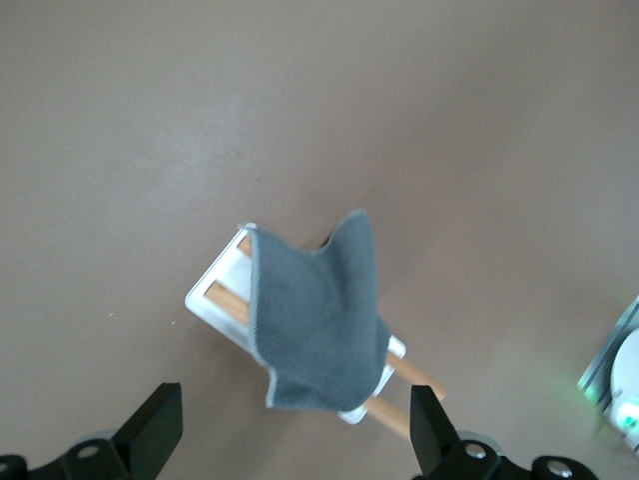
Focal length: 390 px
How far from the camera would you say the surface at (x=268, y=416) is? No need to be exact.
About 41 cm

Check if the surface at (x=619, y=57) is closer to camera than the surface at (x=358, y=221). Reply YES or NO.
NO

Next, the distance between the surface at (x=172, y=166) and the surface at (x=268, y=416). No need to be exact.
About 27 cm

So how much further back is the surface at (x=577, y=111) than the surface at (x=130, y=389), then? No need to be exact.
About 18 cm

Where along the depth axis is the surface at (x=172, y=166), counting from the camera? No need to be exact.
About 37 cm

